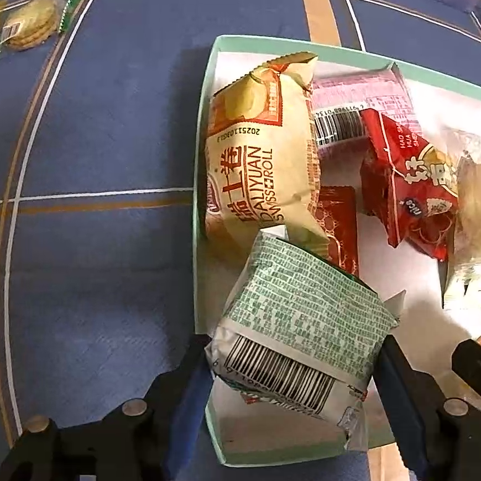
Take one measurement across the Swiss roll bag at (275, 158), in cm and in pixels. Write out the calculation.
Physical span ~ 4.8 cm
Endpoints: (205, 165), (318, 154)
Span in pixels = sqrt((318 - 205)**2 + (165 - 154)**2) = 114 px
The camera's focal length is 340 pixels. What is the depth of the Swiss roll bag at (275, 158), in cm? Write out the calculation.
Depth = focal length * physical span / span in pixels = 340 * 4.8 / 114 = 14.3 cm
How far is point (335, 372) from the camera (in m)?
0.098
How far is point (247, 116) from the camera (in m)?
0.135
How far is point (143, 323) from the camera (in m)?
0.153
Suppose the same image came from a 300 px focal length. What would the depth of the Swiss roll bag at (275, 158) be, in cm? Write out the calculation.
Depth = focal length * physical span / span in pixels = 300 * 4.8 / 114 = 12.6 cm
